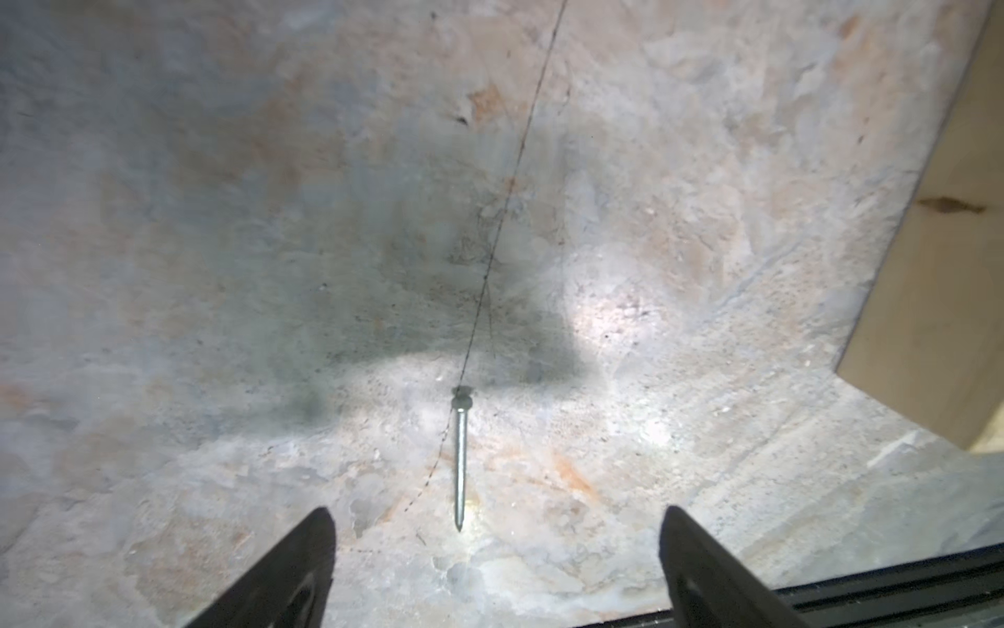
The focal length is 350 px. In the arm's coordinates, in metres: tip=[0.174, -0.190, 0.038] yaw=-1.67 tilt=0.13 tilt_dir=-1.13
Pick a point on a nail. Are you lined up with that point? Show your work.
Nail: at (461, 462)
Spot straight below the gripper: (484, 435)
Offset right in the picture ≈ -0.009 m
Offset up in the picture ≈ -0.010 m
Picture right, in the arm's axes = (cos(yaw), sin(yaw)) = (cos(-1.67), sin(-1.67)) = (-0.099, -0.995)
Picture up, in the arm's axes = (-sin(yaw), cos(yaw)) = (0.995, -0.099)
Move = offset right × picture right + offset up × picture up = -0.009 × (-0.099, -0.995) + (-0.010) × (0.995, -0.099) = (-0.009, 0.010) m
Target = tip + move = (0.174, -0.190) + (-0.009, 0.010) = (0.165, -0.180) m
Length of the move = √((-0.009)² + 0.010²) = 0.013 m
Lined up (within 0.02 m)? 0.013 < 0.02, so yes
